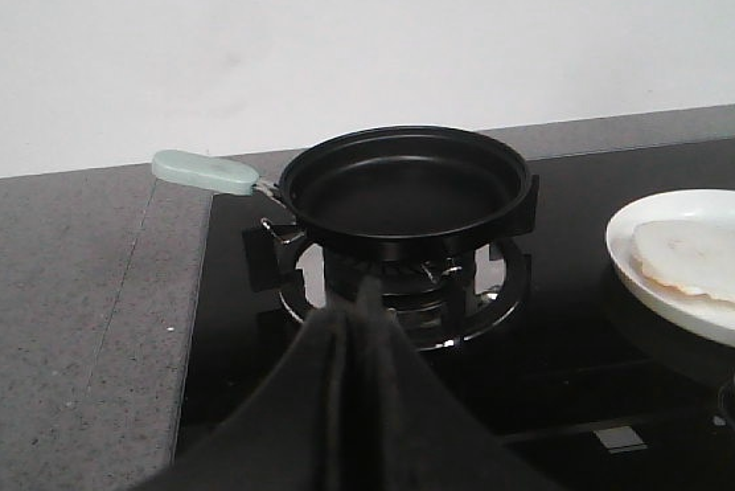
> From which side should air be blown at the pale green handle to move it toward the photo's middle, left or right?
left
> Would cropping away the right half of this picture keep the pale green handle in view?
yes
